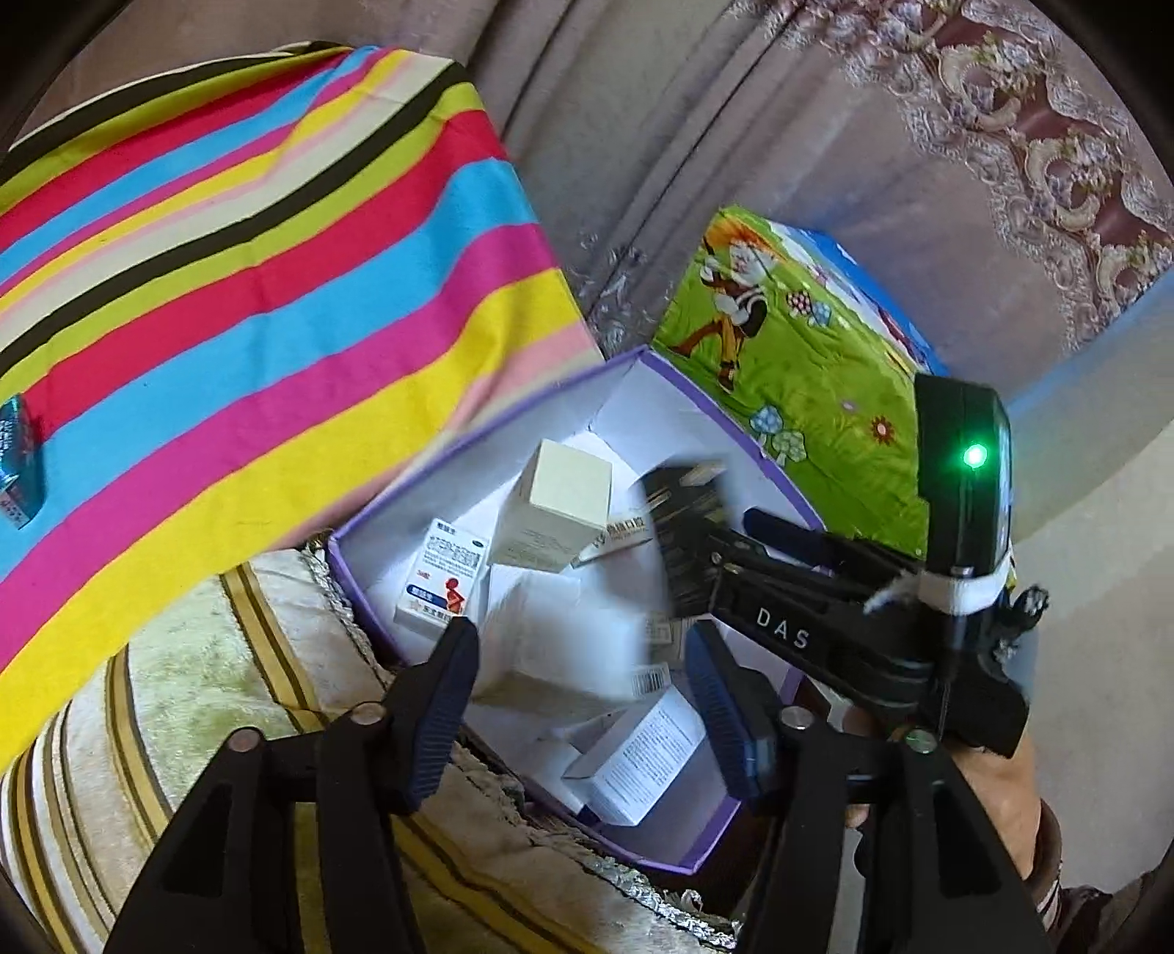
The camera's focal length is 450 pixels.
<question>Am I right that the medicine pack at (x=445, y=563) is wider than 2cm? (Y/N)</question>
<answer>Y.</answer>
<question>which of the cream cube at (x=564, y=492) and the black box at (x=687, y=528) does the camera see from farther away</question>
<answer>The cream cube.</answer>
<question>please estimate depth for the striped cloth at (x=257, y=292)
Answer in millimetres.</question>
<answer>Roughly 227mm.</answer>
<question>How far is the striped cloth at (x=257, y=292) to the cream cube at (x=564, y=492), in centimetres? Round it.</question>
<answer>Roughly 26cm.</answer>
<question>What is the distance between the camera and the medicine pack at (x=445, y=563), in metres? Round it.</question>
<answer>Roughly 0.27m.</answer>
